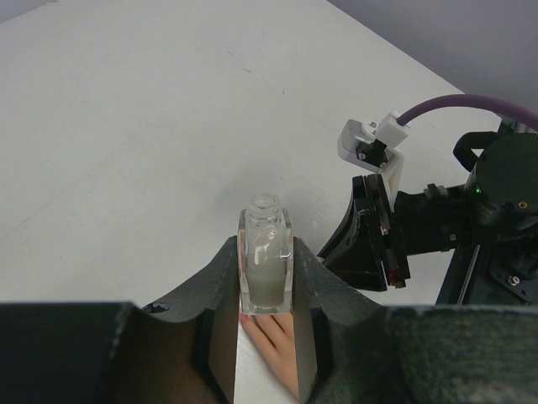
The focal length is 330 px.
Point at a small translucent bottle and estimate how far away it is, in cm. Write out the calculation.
Position in the image: (264, 237)
Edges: (265, 194), (265, 313)
Span in the image = 313 − 194 = 119 px
True span ≈ 4.7 cm
Distance from the camera = focal length × true span ÷ span in the image = 330 × 4.7 ÷ 119 = 13.0 cm
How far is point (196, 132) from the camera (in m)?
0.451
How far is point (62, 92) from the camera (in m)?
0.428
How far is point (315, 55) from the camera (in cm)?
58.2
